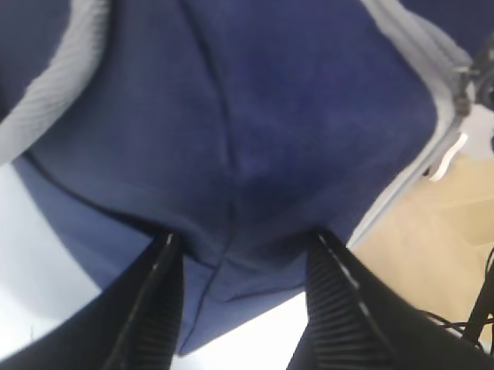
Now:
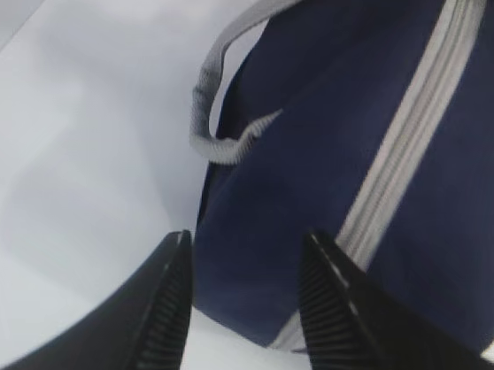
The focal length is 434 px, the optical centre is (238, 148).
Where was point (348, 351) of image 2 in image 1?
on the gripper
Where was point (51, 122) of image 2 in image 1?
out of view
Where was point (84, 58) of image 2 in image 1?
out of view
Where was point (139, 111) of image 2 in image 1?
out of view
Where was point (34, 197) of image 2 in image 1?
out of view
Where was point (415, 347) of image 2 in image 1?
on the gripper
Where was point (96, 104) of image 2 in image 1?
out of view
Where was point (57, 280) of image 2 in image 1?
out of view
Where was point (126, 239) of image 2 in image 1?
out of view
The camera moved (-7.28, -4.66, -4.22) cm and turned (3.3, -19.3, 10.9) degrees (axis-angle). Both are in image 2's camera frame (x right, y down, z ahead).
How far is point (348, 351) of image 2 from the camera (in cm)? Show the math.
Match in image 1: it moves with the camera, so can't triangulate
Depth by eye ≈ 7.6 cm
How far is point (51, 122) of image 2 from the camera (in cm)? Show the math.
Match in image 1: out of view, so can't triangulate
Depth by eye ≈ 39.9 cm
